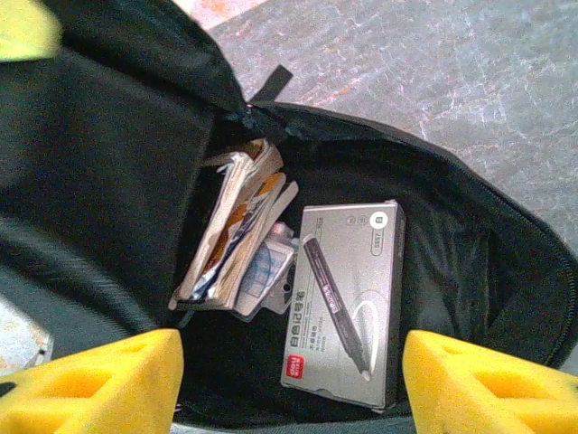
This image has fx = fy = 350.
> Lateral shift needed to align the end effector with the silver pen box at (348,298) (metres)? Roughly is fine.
0.04 m right.
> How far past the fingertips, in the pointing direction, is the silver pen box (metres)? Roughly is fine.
About 0.15 m.
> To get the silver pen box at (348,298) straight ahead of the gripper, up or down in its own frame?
Down.
